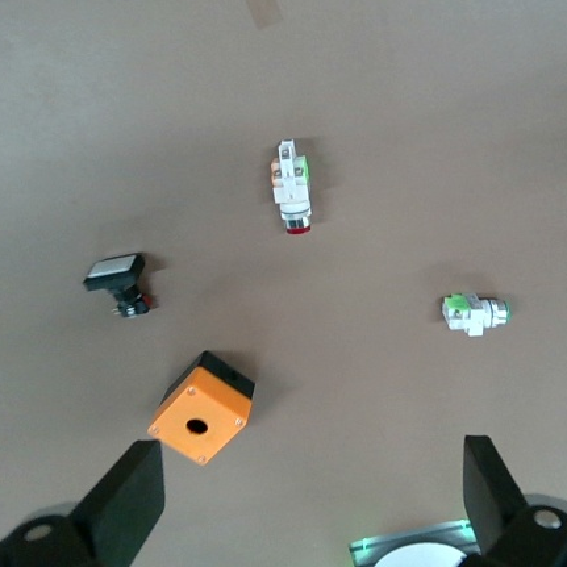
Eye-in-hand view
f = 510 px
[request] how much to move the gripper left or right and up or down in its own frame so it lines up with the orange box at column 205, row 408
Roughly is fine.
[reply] Left: 13 cm / down: 12 cm
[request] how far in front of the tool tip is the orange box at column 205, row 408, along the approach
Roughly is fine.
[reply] Approximately 33 cm
